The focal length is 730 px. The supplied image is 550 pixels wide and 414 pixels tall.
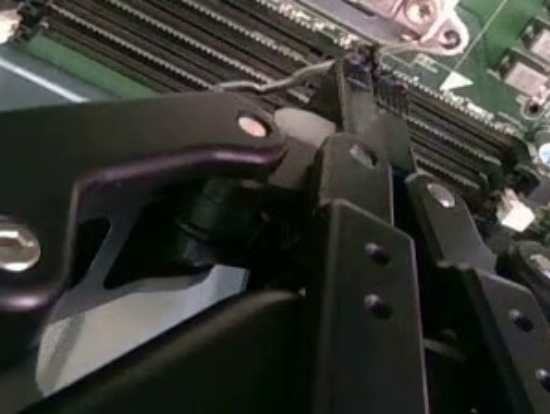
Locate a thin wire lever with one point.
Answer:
(302,72)

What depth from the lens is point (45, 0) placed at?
18.6 cm

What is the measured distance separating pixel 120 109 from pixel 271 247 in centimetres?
3.1

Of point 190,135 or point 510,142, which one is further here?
point 510,142

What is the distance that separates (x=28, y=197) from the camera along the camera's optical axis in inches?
3.12

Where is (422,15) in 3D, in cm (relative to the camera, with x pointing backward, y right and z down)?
(-18.1, 3.8, -4.9)

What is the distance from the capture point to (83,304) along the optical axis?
0.10m

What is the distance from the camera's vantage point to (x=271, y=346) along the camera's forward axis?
0.08 m

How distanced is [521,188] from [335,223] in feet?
0.39

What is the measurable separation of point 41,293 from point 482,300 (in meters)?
0.06

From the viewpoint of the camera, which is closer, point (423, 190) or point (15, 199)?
point (15, 199)

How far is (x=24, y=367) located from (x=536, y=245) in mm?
86

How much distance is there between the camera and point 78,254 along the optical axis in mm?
93

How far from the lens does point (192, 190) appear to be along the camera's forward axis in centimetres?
10.6

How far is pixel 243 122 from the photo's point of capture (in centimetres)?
11.1

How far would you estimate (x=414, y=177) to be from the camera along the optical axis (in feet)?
0.41

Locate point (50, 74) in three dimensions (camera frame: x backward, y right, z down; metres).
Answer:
(-0.205, -0.063, -0.037)

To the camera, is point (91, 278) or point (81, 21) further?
point (81, 21)
